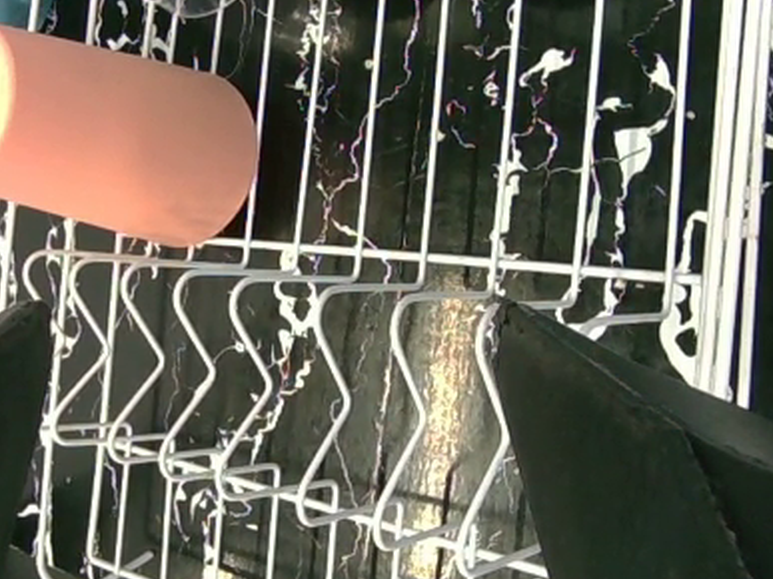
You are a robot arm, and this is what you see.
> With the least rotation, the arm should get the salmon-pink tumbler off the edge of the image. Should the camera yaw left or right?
right
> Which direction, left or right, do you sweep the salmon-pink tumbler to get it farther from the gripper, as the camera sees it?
left
